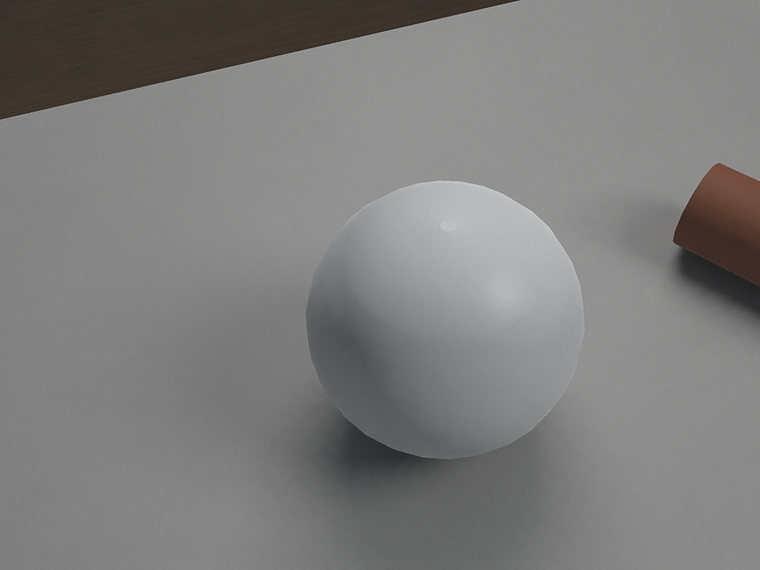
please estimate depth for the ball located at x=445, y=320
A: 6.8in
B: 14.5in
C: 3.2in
A: 6.8in
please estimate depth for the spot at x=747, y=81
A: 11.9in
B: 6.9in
A: 11.9in
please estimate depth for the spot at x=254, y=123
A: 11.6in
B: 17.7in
A: 11.6in
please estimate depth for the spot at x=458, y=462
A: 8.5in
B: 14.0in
A: 8.5in
